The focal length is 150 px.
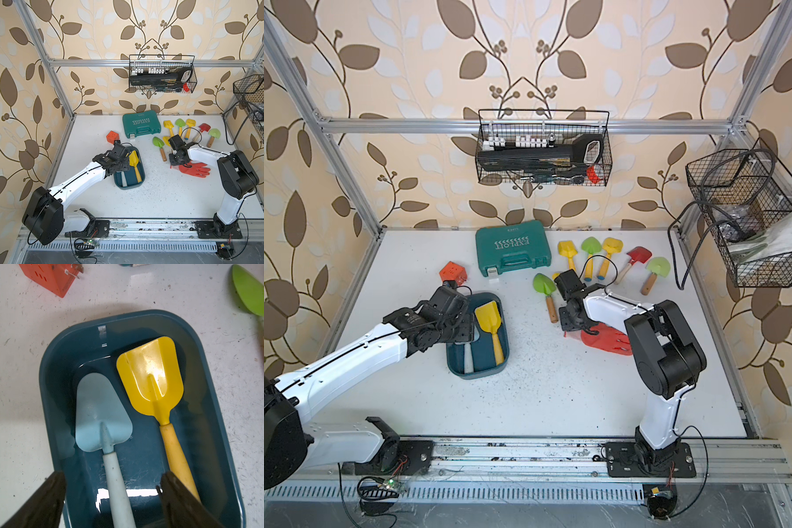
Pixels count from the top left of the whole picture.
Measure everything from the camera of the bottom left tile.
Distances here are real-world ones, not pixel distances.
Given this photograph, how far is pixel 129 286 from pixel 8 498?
0.32 metres

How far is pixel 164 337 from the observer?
0.18 meters

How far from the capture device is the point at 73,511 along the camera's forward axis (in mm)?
142

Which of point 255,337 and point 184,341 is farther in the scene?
point 255,337

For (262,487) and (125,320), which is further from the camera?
(262,487)

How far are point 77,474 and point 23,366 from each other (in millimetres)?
150

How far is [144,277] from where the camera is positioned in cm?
22.6

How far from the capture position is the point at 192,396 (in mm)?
189

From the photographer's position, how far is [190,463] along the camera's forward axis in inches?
8.23

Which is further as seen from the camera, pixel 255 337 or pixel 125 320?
pixel 255 337

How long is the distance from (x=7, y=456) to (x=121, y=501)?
0.499 feet

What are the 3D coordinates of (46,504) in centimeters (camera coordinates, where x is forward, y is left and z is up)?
(6.6, 4.1, -4.9)

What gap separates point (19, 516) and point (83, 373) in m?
0.16

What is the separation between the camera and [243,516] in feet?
0.50

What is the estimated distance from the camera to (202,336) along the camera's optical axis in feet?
0.78

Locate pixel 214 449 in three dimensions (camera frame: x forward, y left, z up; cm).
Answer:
(17.6, -8.9, -5.5)

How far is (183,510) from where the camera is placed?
7.0 cm
